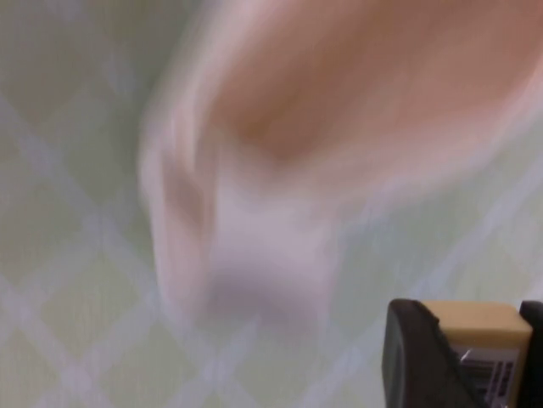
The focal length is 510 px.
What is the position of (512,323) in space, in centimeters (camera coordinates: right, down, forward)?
(4.9, 2.2, 10.3)

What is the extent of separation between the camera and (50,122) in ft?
0.847

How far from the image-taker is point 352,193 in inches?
10.46

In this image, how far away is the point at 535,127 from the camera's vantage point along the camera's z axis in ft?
0.890

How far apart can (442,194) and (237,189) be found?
0.351 feet

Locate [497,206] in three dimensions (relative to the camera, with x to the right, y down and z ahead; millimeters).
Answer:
(119, -2, 269)

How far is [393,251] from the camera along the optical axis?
0.874ft

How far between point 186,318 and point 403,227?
12.1 centimetres

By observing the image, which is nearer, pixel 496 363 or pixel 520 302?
pixel 496 363

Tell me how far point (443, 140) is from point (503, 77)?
0.147ft

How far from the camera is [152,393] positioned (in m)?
0.259

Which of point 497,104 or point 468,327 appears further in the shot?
point 497,104

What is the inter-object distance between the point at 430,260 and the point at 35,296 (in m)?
0.201

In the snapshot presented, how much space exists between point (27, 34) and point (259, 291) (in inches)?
6.80

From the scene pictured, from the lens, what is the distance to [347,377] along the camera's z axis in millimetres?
264

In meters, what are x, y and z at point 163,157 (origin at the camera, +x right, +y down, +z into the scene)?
(-0.053, -0.027, 0.261)

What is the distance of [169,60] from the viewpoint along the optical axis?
0.854ft

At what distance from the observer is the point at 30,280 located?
0.258 metres

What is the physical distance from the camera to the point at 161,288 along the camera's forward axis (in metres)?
0.261

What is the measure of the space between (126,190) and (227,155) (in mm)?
55

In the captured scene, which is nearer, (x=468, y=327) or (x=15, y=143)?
(x=468, y=327)
